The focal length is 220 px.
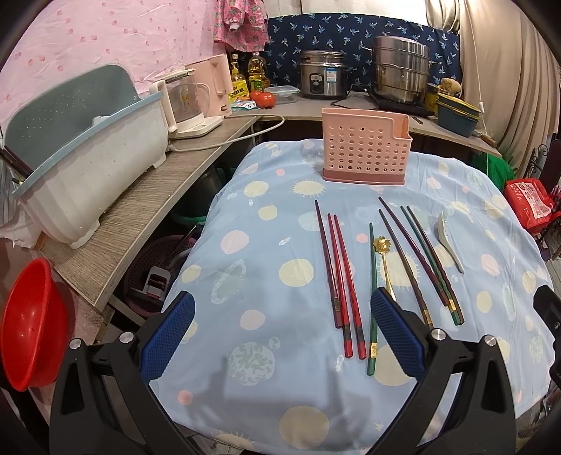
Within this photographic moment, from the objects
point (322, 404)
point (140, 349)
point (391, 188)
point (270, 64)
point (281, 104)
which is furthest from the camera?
point (270, 64)

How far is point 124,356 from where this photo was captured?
1.97 inches

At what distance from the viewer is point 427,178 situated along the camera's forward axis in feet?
1.374

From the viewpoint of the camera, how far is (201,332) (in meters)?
0.230

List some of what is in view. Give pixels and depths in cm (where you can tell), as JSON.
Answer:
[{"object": "red basin", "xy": [31, 321]}, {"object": "pink perforated utensil holder", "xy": [366, 151], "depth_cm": 38.0}, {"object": "gold flower spoon", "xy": [383, 263], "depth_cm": 28.3}, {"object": "dish drainer", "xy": [87, 168]}, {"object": "white ceramic spoon", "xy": [444, 237], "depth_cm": 28.3}, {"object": "kettle", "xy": [189, 101], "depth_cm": 53.1}]

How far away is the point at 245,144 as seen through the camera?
79.5cm

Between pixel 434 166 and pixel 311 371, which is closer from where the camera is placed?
pixel 311 371

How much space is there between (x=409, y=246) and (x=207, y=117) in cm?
72.5

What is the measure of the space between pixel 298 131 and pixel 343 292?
30.93 inches

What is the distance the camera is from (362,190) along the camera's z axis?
0.404 m

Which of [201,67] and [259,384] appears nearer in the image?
[259,384]

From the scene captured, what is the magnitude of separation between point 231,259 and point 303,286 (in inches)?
4.46

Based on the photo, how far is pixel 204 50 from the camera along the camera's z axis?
809 millimetres

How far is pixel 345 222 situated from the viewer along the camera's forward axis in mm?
350

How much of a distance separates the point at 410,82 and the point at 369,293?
3.054 feet

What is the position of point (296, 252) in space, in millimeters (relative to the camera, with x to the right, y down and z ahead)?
(23, 38, 313)

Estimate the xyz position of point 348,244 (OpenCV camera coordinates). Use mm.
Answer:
(102, 27, 315)

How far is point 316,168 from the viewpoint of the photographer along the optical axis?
486mm
